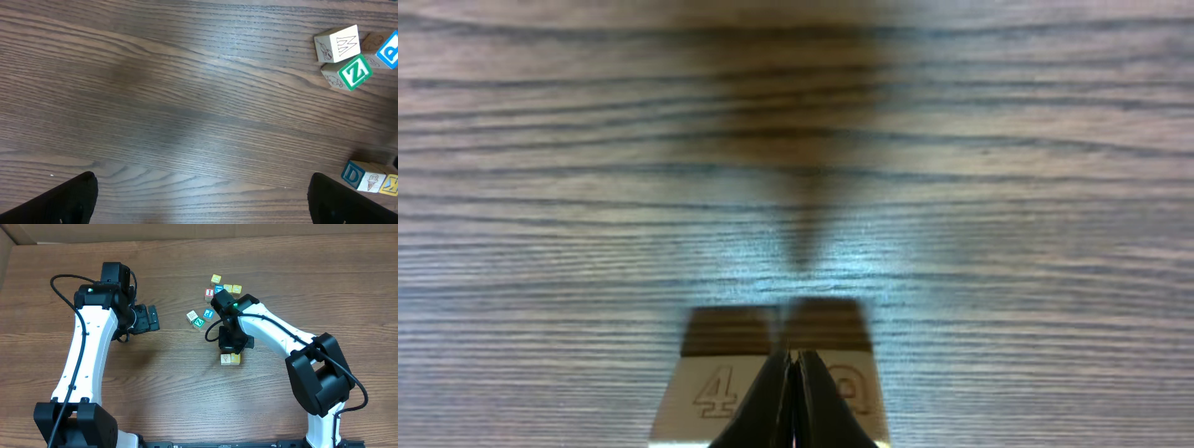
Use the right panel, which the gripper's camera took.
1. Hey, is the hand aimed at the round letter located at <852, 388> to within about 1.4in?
yes
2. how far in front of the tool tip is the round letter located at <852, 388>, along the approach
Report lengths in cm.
1.1
